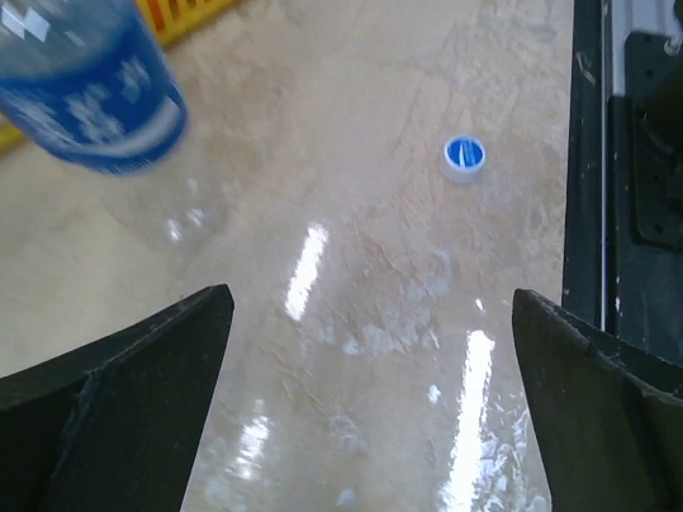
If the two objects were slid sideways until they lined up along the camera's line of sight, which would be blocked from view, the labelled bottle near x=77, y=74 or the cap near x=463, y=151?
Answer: the cap
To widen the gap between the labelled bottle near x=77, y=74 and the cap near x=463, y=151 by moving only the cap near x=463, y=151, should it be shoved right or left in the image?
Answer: right
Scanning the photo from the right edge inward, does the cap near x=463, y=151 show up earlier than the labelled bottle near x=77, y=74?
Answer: yes
